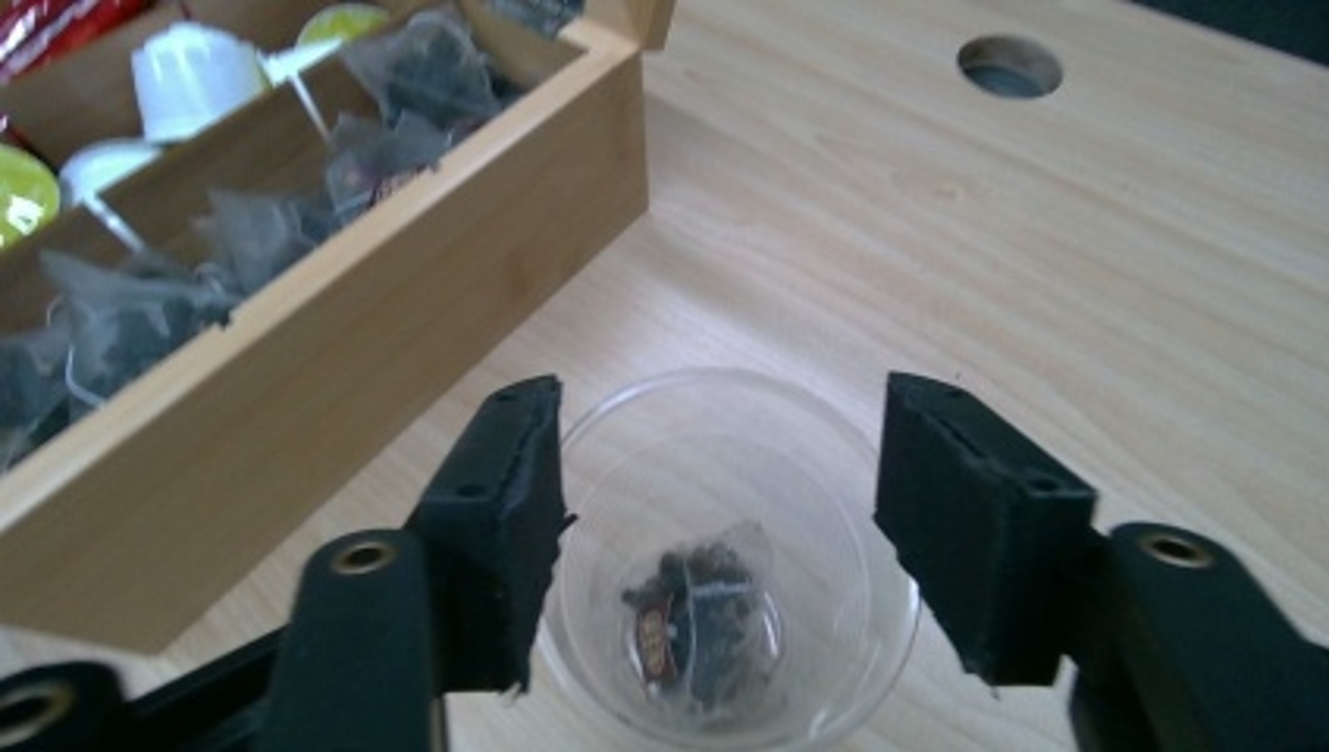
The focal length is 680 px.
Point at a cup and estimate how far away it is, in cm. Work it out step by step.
Pixel: (202, 76)
Endpoints: (138, 107), (242, 43)
Apparent size = √((242 − 138)² + (107 − 43)²) = 122 px
Real size ≈ 4.1 cm
Depth = focal length × real size / apparent size = 680 × 4.1 / 122 = 22.9 cm
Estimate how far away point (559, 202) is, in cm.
23.5
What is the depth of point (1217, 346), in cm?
24.7
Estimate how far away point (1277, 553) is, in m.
0.208
